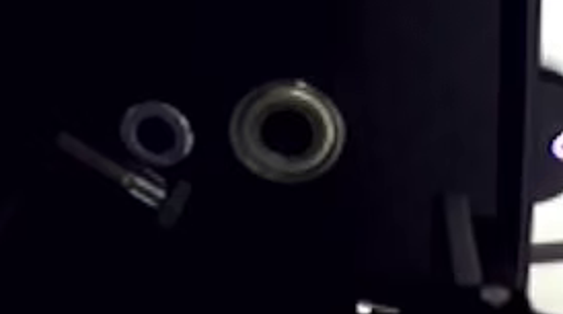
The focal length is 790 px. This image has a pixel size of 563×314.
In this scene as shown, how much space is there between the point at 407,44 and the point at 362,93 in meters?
0.021

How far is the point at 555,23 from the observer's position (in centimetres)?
22.6

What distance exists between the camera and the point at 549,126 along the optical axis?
230 millimetres

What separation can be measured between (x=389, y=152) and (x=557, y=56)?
0.061 m

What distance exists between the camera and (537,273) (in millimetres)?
272

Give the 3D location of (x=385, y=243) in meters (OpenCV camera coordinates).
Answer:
(0.035, 0.029, 0.265)

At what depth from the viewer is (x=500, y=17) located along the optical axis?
221mm

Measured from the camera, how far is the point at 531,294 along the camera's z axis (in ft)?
0.907

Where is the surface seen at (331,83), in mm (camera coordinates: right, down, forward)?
(15, -22, 239)

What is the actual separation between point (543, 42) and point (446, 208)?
9.9 centimetres

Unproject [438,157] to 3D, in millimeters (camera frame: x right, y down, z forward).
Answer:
(50, 0, 247)

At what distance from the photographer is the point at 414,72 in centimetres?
23.4

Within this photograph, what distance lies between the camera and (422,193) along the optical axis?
0.255m

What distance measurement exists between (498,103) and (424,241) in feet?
0.184

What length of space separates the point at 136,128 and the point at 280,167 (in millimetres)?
48

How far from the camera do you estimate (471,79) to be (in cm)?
23.3

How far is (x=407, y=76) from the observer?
9.26 inches

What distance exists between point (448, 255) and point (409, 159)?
111 millimetres
